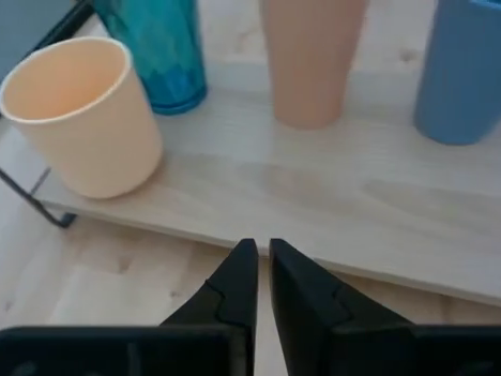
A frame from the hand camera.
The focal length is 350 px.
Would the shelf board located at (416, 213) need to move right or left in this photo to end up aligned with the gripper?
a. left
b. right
a.
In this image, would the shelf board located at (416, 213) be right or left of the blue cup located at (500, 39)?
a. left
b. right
a.
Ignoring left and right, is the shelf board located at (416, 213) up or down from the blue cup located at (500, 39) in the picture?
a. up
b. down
b.
